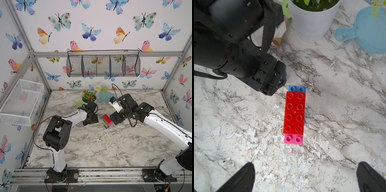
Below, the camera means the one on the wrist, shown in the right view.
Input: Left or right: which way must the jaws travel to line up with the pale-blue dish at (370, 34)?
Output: Right.
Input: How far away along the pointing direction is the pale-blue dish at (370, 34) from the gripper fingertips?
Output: 33.8 cm.
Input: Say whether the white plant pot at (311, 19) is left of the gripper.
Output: Nope.
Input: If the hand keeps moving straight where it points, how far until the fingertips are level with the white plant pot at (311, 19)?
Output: 23.9 cm.
